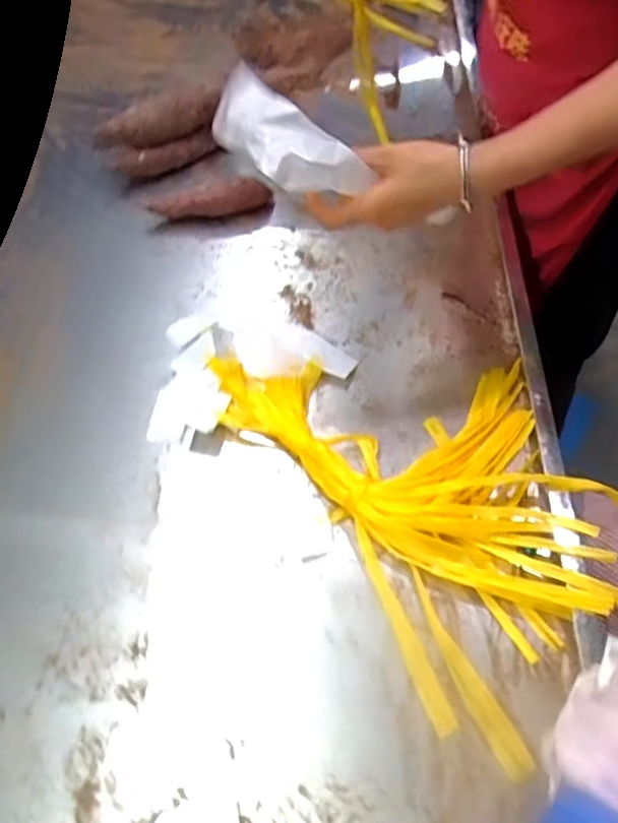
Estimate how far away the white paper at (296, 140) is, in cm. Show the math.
Edge pixels: (228, 78), (366, 189)
True size: about 14.9 cm
Apparent size = sqrt((366 - 228)^2 + (189 - 78)^2) = 177 px
Focal length: about 640 px
Distance from the camera = focal length * true size / apparent size = 640 * 14.9 / 177 = 53.9 cm
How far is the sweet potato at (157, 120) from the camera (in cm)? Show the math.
Edge pixels: (94, 138), (221, 92)
True size: about 17.8 cm
Apparent size = sqrt((221 - 94)^2 + (138 - 92)^2) = 135 px
Distance from the camera = focal length * true size / apparent size = 640 * 17.8 / 135 = 84.4 cm
